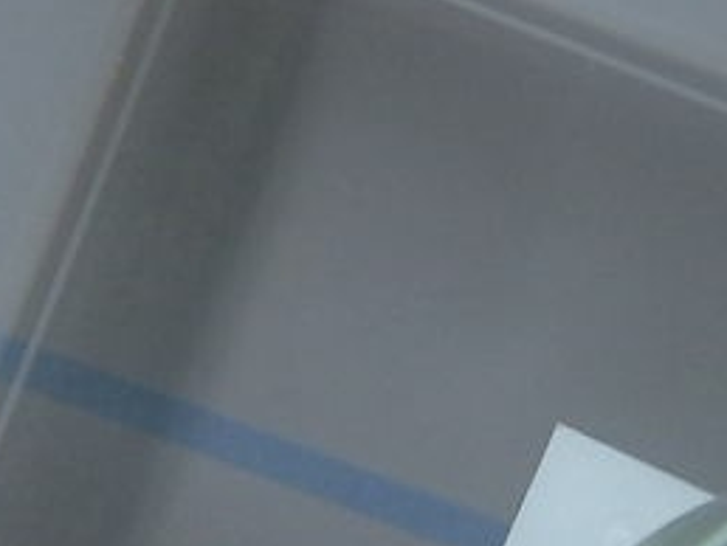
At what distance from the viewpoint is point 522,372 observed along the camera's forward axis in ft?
0.994

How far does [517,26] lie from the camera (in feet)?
0.994

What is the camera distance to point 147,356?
306 mm

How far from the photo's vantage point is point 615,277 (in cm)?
30.3

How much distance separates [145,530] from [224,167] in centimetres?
8.6

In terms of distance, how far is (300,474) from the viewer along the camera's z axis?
0.304 meters

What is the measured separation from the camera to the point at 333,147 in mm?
305

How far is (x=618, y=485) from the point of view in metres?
0.302

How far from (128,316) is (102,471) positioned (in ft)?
0.118

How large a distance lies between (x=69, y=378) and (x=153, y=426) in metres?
0.022

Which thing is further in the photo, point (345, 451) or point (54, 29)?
point (345, 451)

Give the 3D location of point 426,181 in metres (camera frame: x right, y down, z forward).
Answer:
(0.015, -0.021, 0.304)

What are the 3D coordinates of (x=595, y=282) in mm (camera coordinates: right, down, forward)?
(54, 2, 303)

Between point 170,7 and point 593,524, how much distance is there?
15.5cm

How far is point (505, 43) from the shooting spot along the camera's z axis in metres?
0.303

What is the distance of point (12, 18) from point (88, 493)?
0.367 ft

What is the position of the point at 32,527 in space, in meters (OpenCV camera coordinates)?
(-0.076, 0.059, 0.307)

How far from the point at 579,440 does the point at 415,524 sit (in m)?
0.042

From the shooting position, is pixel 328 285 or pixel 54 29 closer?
pixel 54 29

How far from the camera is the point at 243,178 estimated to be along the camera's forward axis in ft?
1.002
